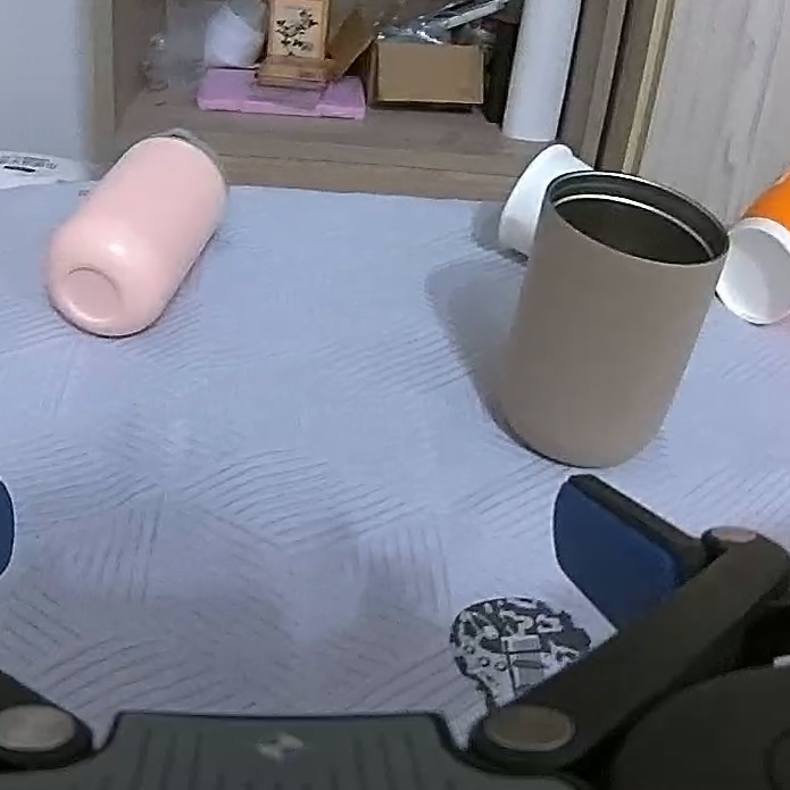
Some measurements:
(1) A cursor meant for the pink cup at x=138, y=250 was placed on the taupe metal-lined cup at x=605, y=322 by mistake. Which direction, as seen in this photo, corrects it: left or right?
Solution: Left.
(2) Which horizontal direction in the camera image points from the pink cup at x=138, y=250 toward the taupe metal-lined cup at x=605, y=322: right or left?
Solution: Right.
